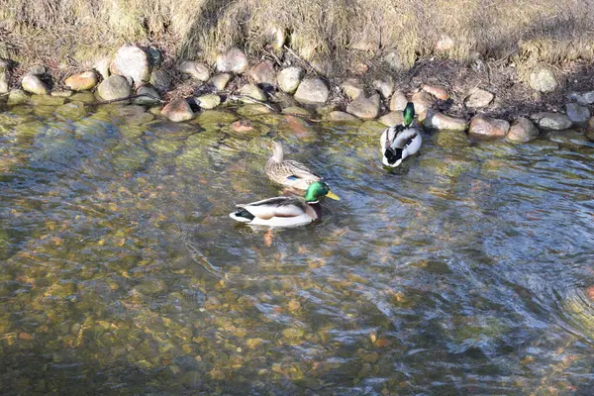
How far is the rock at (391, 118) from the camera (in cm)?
1032.0
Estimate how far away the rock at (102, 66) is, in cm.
1077.3
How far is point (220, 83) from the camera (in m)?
10.76
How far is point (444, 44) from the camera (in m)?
11.38
